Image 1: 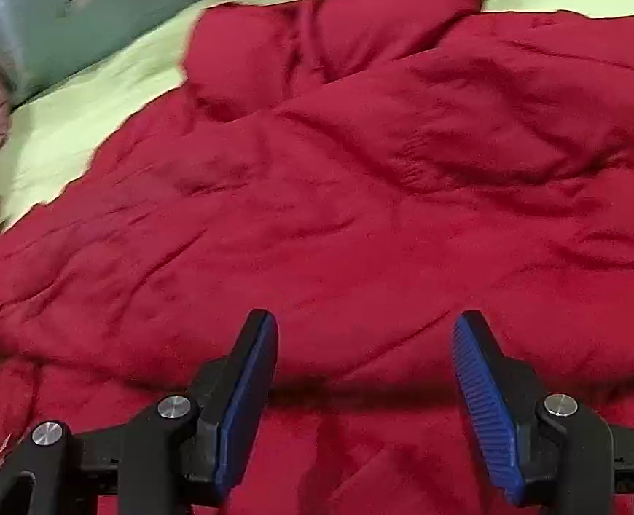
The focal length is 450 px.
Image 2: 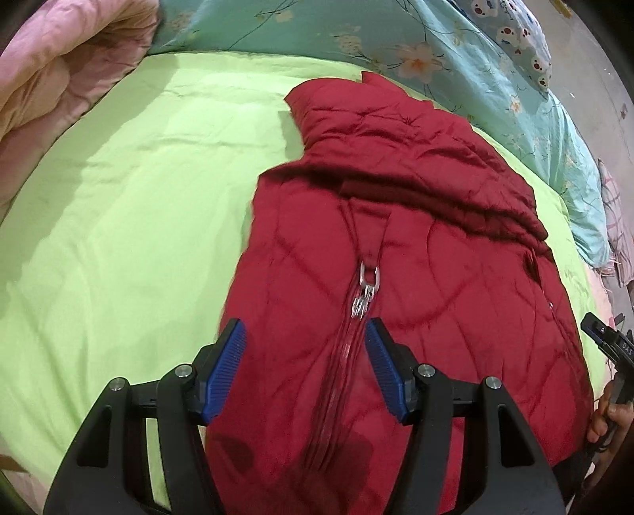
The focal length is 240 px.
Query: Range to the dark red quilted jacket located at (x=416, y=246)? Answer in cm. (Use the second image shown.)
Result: The camera sees the dark red quilted jacket located at (x=416, y=246) at a depth of 19.5 cm.
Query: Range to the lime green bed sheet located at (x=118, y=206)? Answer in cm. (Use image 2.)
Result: Measured from the camera, the lime green bed sheet located at (x=118, y=206) is 19.5 cm away.
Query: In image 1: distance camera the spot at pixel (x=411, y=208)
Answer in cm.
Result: The camera is separated from the spot at pixel (x=411, y=208) by 19.7 cm.
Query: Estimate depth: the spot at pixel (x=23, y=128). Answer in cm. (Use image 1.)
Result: The depth of the spot at pixel (x=23, y=128) is 58.3 cm.
